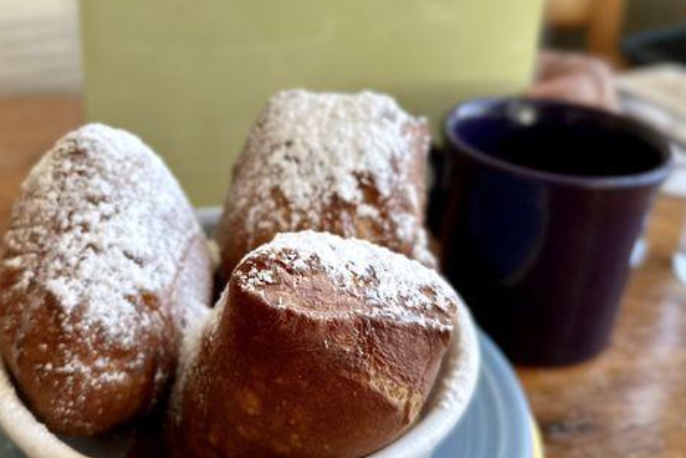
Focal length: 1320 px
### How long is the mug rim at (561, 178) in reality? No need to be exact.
Around 83mm, longest side.

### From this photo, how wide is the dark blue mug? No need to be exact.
Just about 93mm.

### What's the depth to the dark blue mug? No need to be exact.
It's roughly 452mm from the lens.

